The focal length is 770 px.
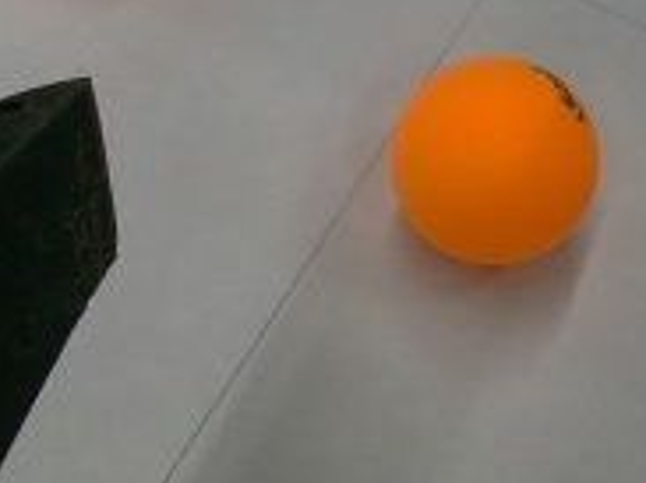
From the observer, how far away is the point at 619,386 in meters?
0.15

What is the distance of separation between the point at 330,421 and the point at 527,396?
0.127 ft

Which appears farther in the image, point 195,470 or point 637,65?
point 637,65

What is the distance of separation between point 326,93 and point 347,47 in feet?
0.05

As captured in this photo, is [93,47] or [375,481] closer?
[375,481]

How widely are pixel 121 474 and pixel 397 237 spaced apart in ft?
0.23

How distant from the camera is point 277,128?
0.18 meters

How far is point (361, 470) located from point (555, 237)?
0.06 meters

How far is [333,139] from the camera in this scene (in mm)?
174

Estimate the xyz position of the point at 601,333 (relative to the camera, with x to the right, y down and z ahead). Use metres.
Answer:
(0.058, 0.019, 0.155)

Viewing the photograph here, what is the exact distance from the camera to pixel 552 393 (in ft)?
0.49

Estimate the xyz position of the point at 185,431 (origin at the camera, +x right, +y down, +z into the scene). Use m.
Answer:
(-0.025, 0.035, 0.148)

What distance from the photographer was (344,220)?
0.17 m

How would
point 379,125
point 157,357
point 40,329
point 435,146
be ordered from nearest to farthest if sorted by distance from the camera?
1. point 40,329
2. point 435,146
3. point 157,357
4. point 379,125

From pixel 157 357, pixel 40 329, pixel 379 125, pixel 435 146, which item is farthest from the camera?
pixel 379 125

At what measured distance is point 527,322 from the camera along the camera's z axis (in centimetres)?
15.6

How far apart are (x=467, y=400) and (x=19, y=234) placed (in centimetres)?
9.6

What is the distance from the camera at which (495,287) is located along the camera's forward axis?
159 mm

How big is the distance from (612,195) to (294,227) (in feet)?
0.23

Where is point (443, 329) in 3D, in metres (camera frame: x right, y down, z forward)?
(0.025, 0.018, 0.156)

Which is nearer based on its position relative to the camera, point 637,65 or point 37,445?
point 37,445

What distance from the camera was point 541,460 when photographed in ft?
0.47

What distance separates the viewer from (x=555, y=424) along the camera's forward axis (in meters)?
0.15
